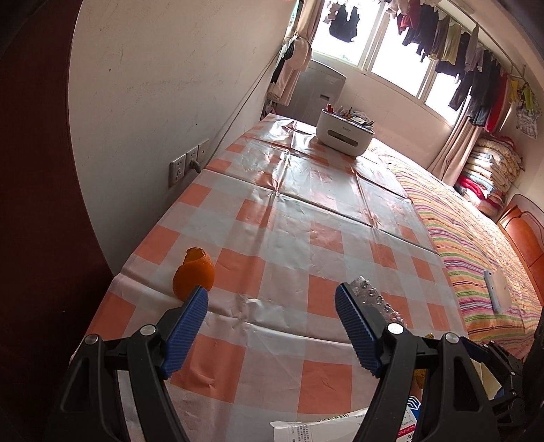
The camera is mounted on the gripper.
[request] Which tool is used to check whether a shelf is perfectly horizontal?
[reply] A spirit level
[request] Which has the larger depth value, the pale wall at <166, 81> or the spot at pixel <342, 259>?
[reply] the pale wall at <166, 81>
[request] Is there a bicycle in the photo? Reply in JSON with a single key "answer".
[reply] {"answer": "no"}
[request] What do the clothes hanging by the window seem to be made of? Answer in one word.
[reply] Fabric
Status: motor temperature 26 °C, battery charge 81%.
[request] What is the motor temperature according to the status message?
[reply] The motor temperature is 26 °C.
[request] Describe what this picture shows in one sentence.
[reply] A dark gripper reaches over a checked surface with a small orange-and-white item and a patterned item on it, with clothes hanging by a bright window in the background.
